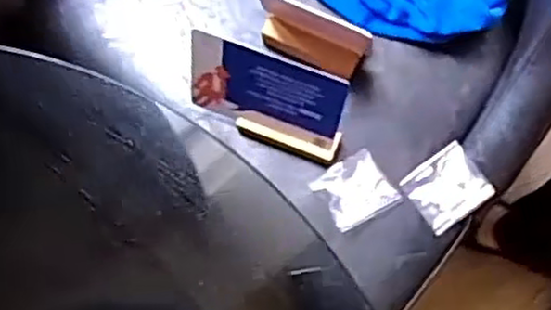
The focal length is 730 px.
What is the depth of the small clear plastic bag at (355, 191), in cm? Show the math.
Opposite edges: (335, 227), (395, 187)
True span ≈ 7.0 cm
Span in the image = √((395 − 335)² + (227 − 187)²) = 72 px
Depth = focal length × true span ÷ span in the image = 730 × 7.0 ÷ 72 = 71.0 cm
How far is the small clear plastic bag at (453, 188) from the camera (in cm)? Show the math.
Opposite edges: (416, 210), (476, 165)
True span ≈ 7.4 cm
Span in the image = √((476 − 416)² + (210 − 165)²) = 75 px
Depth = focal length × true span ÷ span in the image = 730 × 7.4 ÷ 75 = 72.0 cm
